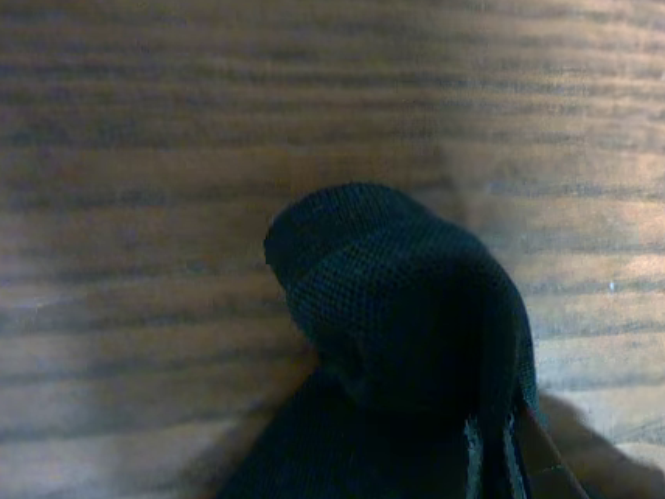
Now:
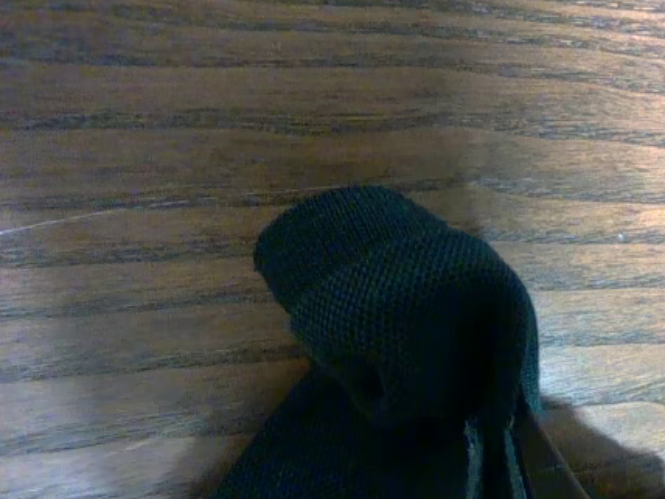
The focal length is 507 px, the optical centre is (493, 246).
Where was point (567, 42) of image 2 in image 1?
[556, 110]
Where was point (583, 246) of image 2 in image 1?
[576, 296]
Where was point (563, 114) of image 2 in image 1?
[553, 175]
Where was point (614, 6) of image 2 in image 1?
[598, 75]
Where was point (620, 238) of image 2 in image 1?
[611, 288]
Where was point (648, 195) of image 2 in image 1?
[637, 246]
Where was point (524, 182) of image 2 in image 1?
[519, 240]
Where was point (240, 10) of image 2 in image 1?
[257, 96]
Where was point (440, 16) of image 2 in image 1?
[438, 92]
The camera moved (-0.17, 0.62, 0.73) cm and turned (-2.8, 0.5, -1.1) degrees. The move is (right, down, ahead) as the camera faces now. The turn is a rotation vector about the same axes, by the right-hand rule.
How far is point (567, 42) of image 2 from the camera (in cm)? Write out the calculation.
Match in image 1: (556, 110)
Lens distortion: small
Corrected for the turn = (556, 110) rotated by (2.8, -0.5, 1.1) degrees = (555, 84)
Parallax in y = 84 - 42 = 42 px
Pixels from centre = 84 - 246 = -162 px
Depth = (focal length * move down - pixels from centre * move ahead) / parallax = (507 * 0.62 - (-162) * 0.73) / 42 = (314.34 - (-118.26)) / 42 = 432.6 / 42 = 10.3 cm
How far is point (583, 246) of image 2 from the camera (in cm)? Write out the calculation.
Match in image 1: (576, 296)
Lens distortion: small
Corrected for the turn = (576, 296) rotated by (2.8, -0.5, 1.1) degrees = (570, 273)
Parallax in y = 273 - 246 = 27 px
Pixels from centre = 273 - 246 = 27 px
Depth = (focal length * move down - pixels from centre * move ahead) / parallax = (507 * 0.62 - 27 * 0.73) / 27 = (314.34 - 19.71) / 27 = 294.63 / 27 = 10.9 cm
